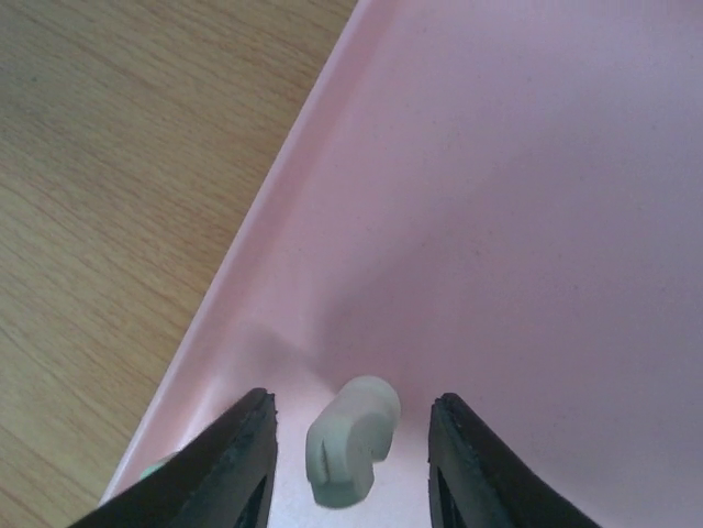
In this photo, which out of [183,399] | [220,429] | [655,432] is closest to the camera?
[220,429]

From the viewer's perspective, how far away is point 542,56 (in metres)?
0.101

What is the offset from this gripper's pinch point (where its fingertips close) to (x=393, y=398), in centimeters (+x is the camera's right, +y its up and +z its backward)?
(0.9, 0.0, -1.2)

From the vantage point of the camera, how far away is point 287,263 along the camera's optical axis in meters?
0.115

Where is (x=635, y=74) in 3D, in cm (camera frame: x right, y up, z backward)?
(6.4, 4.3, -9.7)

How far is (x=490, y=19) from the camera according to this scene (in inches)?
4.11

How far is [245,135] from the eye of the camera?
0.122 m

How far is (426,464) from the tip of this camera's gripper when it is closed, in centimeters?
2.5

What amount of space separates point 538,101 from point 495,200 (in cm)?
2.5

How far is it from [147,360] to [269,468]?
2.45 inches

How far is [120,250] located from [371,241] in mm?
79

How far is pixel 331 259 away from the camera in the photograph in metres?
0.112

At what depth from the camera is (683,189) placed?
9.4 cm

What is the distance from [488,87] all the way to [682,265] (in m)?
0.059

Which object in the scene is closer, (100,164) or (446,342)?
(446,342)

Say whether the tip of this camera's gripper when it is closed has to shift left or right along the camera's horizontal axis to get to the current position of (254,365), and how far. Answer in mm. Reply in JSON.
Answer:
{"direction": "left", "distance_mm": 28}

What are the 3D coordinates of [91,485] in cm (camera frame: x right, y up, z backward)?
(-8.0, -6.9, -13.1)

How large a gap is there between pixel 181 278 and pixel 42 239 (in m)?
0.053

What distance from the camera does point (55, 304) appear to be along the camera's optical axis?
13.6cm

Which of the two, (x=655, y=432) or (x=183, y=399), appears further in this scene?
(x=183, y=399)

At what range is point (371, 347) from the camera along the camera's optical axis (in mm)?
109

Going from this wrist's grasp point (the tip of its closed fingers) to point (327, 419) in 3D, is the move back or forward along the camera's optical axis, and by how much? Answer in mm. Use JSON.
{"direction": "back", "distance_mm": 17}

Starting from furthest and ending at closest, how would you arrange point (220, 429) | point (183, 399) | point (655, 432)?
point (183, 399) > point (655, 432) > point (220, 429)

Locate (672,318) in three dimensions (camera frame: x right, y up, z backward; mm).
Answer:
(70, -12, -94)

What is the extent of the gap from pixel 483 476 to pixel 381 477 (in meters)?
0.056

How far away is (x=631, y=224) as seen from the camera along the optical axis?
0.096 metres
